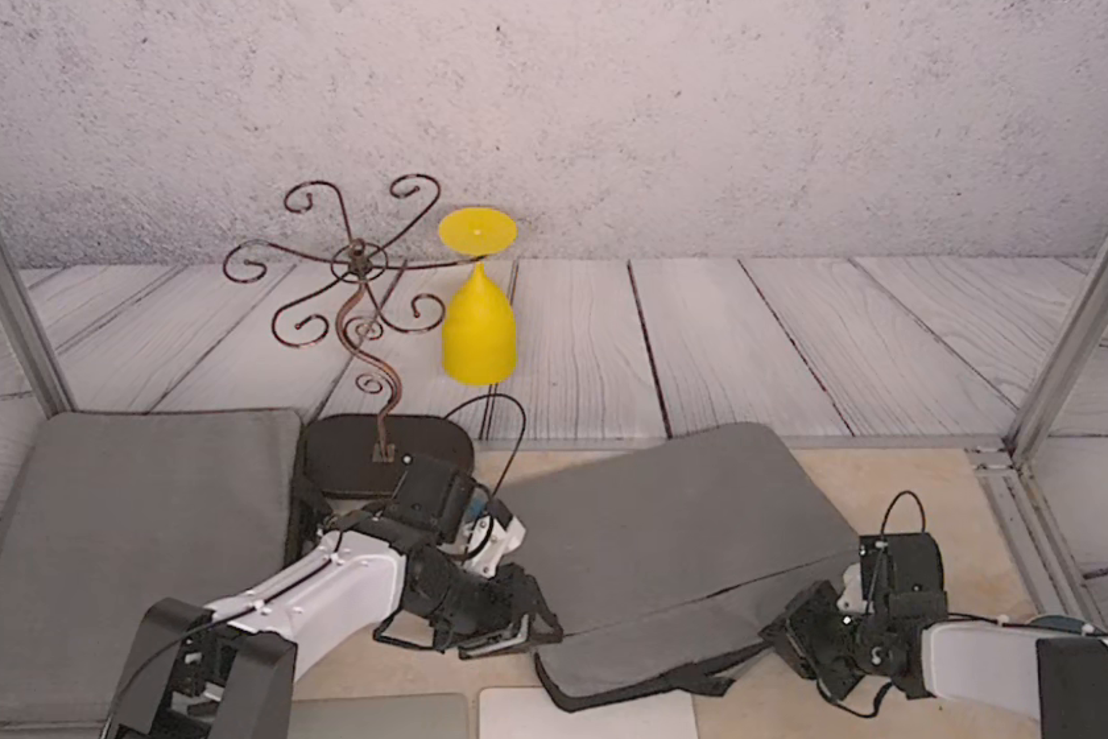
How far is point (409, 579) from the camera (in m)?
0.744
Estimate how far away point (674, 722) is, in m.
0.974
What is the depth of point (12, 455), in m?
1.119
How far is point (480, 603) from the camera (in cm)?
87.5
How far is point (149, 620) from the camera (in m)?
0.573
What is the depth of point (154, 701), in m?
0.563
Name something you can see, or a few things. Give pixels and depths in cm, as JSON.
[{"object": "copper wire stand dark base", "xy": [379, 455], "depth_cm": 118.8}]
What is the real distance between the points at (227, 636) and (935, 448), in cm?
98.1
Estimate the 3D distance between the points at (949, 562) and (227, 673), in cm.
85.7
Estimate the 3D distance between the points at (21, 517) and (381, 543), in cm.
53.6
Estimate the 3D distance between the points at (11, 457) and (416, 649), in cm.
56.5
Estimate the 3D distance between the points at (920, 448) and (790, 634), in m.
0.448
